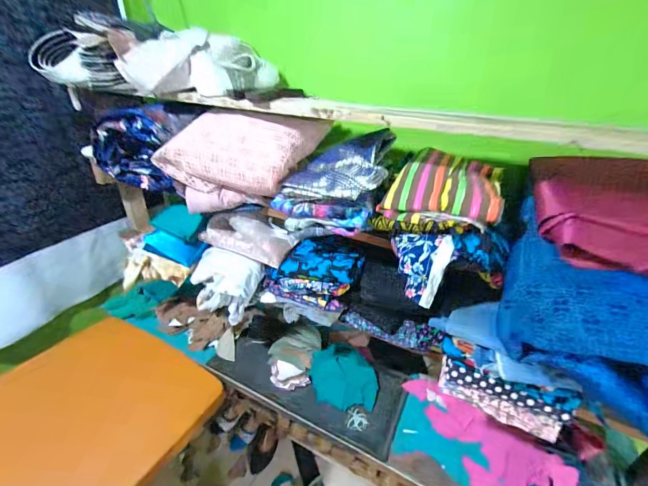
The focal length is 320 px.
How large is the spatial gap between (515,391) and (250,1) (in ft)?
4.769

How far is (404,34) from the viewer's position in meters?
0.769

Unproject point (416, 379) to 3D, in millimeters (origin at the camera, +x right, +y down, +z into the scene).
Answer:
(268, 397, 920)

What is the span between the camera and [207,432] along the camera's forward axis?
1.352 m

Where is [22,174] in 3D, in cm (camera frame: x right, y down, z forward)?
(-88.1, -20.1, 92.6)

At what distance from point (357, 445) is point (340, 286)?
39.7 centimetres

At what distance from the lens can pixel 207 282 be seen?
0.831m

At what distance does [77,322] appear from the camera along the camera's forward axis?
1.199 meters

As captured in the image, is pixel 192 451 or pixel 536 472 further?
pixel 192 451

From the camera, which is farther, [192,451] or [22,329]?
[192,451]

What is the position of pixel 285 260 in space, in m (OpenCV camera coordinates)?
(-0.090, 0.041, 0.736)

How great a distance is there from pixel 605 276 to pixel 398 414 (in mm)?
626

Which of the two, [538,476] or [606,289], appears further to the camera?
[538,476]

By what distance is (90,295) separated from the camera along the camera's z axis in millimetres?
1233

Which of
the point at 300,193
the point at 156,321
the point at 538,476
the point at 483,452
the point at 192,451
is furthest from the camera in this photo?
the point at 192,451

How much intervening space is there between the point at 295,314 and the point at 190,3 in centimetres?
113.0

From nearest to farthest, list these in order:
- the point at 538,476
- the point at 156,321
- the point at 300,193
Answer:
the point at 300,193, the point at 538,476, the point at 156,321

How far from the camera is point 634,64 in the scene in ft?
1.898

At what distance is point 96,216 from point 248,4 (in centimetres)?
98.9

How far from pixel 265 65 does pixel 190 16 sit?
0.567 m

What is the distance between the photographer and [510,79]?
722 millimetres

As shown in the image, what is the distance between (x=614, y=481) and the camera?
2.247 feet

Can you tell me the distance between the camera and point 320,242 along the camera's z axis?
765 millimetres
